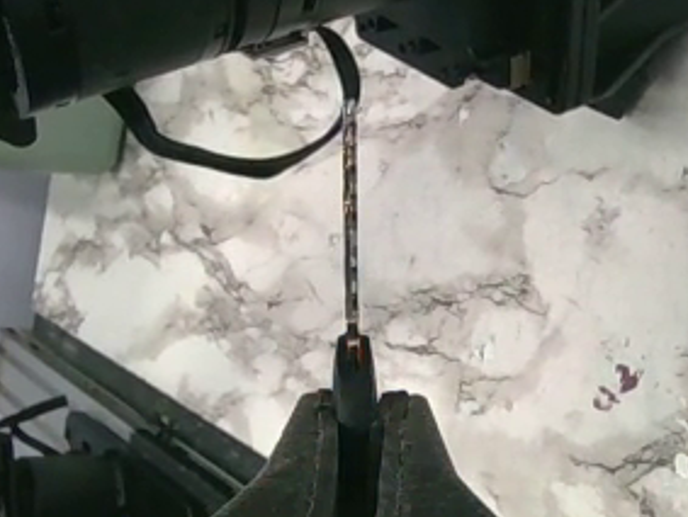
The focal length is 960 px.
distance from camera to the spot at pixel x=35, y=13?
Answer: 18.4 centimetres
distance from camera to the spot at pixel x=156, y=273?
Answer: 60.3 centimetres
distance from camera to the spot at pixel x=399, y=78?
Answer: 41.9 centimetres
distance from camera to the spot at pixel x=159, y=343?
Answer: 59.0 centimetres
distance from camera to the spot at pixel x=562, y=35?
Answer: 23.1 centimetres
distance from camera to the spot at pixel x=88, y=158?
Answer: 64.8 centimetres
